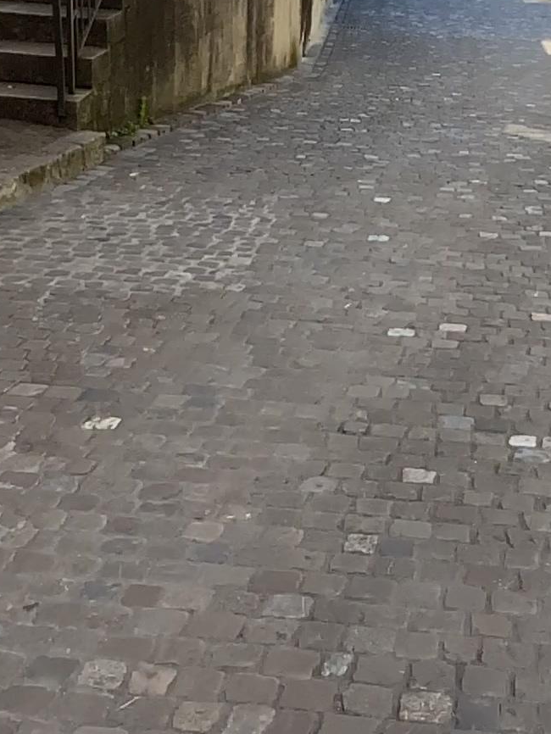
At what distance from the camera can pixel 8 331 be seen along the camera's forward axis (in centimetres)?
458

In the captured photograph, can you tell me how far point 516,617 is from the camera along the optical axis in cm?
282

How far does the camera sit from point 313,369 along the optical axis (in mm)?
4256

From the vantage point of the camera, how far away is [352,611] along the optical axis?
2851mm

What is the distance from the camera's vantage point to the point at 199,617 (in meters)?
2.84

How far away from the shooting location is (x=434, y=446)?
368 centimetres

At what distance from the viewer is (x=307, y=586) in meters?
2.95

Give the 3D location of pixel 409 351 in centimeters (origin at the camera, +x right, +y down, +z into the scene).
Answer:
(43, -5, 443)

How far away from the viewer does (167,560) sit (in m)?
3.07

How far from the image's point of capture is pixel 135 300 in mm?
4931
